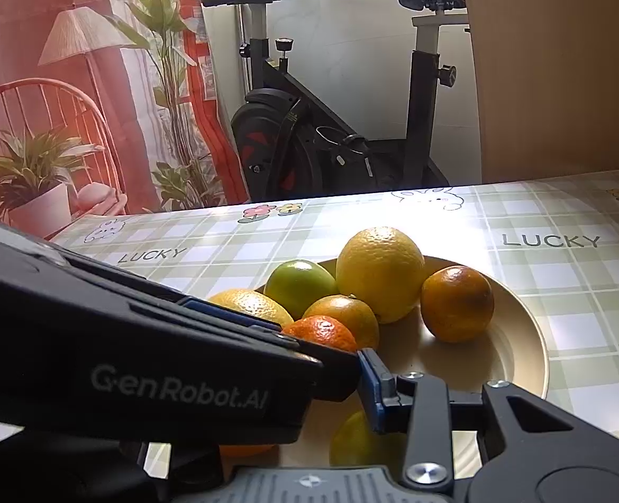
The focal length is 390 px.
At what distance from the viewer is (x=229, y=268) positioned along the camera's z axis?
36.7 centimetres

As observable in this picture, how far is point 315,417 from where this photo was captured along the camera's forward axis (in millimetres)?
193

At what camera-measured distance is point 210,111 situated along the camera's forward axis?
46.83 inches

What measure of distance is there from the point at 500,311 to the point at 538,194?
9.42 inches

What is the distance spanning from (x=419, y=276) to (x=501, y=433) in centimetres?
16.5

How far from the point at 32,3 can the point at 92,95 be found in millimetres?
281

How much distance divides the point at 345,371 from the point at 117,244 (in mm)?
453

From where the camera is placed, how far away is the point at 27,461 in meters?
0.047

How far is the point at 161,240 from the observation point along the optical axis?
465mm

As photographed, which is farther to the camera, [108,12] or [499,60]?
[108,12]

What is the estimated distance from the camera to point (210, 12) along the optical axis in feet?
4.275

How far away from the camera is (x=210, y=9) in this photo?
1299 mm

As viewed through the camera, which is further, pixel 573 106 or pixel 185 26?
pixel 185 26

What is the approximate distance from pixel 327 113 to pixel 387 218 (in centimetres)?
80.8

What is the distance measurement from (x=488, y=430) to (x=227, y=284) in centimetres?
28.8

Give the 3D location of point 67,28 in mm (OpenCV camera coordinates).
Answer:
(-534, -499, 652)

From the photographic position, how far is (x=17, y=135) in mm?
610

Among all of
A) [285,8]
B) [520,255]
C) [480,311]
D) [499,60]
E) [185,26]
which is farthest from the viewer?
[285,8]

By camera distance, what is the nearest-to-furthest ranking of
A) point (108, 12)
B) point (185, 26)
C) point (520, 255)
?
point (520, 255), point (108, 12), point (185, 26)

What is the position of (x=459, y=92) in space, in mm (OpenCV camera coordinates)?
(480, -511, 1132)

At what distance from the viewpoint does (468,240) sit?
0.323 m

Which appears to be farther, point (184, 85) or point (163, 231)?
point (184, 85)

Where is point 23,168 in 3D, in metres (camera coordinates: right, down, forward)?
(-0.575, -0.171, 0.629)
